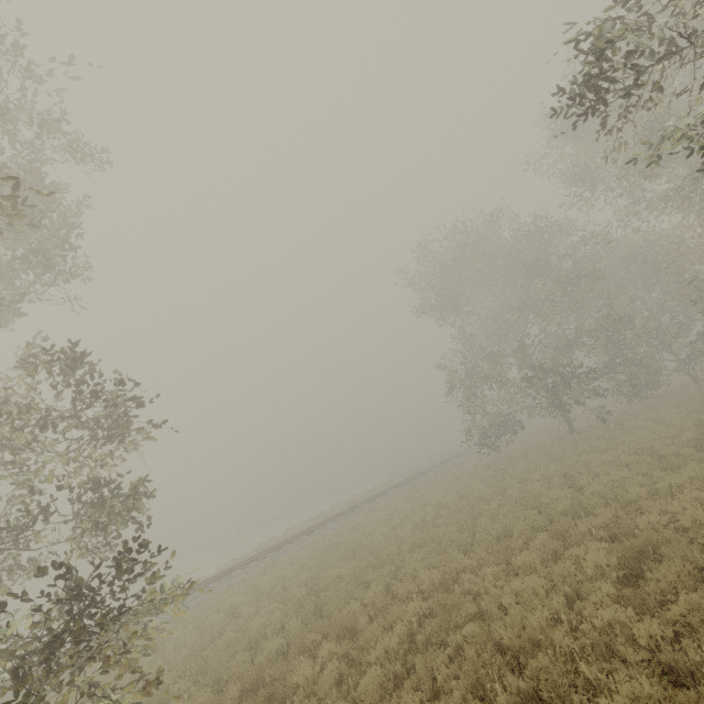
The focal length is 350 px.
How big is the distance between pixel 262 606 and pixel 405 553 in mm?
5781

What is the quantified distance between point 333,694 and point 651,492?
31.6 feet

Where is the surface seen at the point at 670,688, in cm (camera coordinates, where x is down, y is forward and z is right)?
(385, 404, 365)

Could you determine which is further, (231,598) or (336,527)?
(336,527)

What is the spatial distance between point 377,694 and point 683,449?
12.2 m

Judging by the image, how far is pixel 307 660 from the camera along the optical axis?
775 centimetres

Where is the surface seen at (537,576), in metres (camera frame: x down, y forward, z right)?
(4.84, 7.57, 3.98)

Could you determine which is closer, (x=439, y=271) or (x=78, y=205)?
(x=78, y=205)

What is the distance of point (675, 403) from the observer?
18984 millimetres

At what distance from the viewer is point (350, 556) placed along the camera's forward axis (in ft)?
51.0

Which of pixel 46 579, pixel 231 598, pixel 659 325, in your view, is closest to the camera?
pixel 231 598

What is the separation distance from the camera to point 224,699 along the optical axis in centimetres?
802

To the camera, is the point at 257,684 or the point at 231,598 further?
the point at 231,598

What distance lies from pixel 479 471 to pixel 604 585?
18.9m

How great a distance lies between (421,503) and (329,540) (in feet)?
18.7

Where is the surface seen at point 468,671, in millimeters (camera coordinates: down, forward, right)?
(4975, 5480, 1807)

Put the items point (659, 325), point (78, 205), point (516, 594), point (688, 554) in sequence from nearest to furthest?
point (688, 554)
point (516, 594)
point (78, 205)
point (659, 325)

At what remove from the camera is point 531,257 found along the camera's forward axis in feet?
69.6

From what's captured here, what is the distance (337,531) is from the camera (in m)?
22.3

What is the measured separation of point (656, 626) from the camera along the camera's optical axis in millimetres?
4777

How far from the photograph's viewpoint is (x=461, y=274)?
24719 mm
